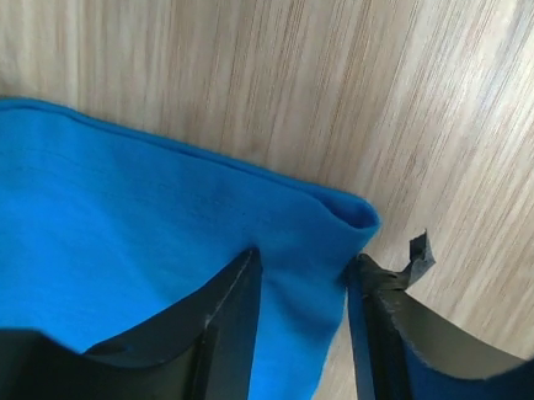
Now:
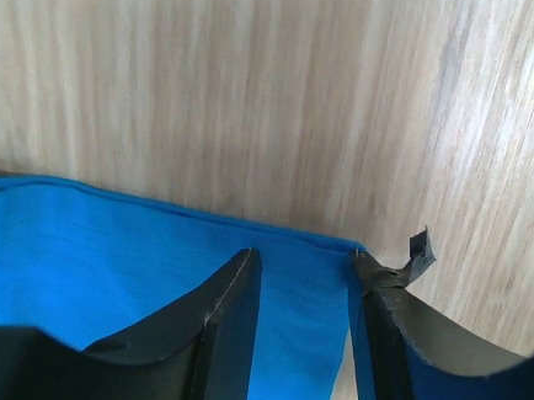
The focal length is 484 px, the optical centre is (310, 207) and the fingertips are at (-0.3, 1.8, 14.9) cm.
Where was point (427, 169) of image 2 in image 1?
[479, 129]
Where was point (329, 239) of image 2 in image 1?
[355, 199]
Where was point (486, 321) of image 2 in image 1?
[511, 294]
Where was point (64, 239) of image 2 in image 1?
[52, 174]
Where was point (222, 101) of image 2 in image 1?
[256, 29]
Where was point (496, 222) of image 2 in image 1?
out of view
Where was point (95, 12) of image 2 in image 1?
out of view
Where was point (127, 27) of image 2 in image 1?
out of view
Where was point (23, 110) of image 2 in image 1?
[15, 19]
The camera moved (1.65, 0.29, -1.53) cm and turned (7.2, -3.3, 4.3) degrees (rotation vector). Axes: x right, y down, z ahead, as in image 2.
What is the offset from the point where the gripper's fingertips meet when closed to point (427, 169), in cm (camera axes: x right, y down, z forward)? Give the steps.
Match in image 1: (479, 129)
Lens distortion: small
With the camera's turn undone = (479, 129) rotated by (-7.2, 3.3, -4.3) degrees = (504, 176)
Parallax in x = 504 − 427 = 77 px
Pixels from centre = 504 − 310 = 194 px
Depth = (focal length × move right − pixels from centre × move ahead) ÷ parallax = (484 × 1.65 − 194 × (-1.53)) ÷ 77 = (798.6 − (-296.82)) ÷ 77 = 1095.42 ÷ 77 = 14.2 cm
Right of the camera = (x − centre x) × depth ÷ focal length = (427 − 310) × 14.2 ÷ 484 = 3.4 cm
Down from the camera = (y − centre y) × depth ÷ focal length = (169 − 207) × 14.2 ÷ 484 = -1.1 cm
Offset = (right, down, depth) − fingertips = (3.4, -1.1, 14.2) − (-0.3, 1.8, 14.9) = (3.7, -2.9, -0.7) cm
Between the fingers? no
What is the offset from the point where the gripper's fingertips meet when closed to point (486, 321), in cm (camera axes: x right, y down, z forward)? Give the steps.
Match in image 1: (511, 294)
Lens distortion: small
With the camera's turn undone = (511, 294) rotated by (-7.2, 3.3, -4.3) degrees = (560, 344)
Parallax in x = 560 − 486 = 74 px
Pixels from centre = 560 − 310 = 250 px
Depth = (focal length × move right − pixels from centre × move ahead) ÷ parallax = (484 × 1.65 − 250 × (-1.53)) ÷ 74 = (798.6 − (-382.5)) ÷ 74 = 1181.1 ÷ 74 = 16.0 cm
Right of the camera = (x − centre x) × depth ÷ focal length = (486 − 310) × 16.0 ÷ 484 = 5.8 cm
Down from the camera = (y − centre y) × depth ÷ focal length = (321 − 207) × 16.0 ÷ 484 = 3.8 cm
Offset = (right, down, depth) − fingertips = (5.8, 3.8, 16.0) − (-0.3, 1.8, 14.9) = (6.1, 2.0, 1.1) cm
Between the fingers? no
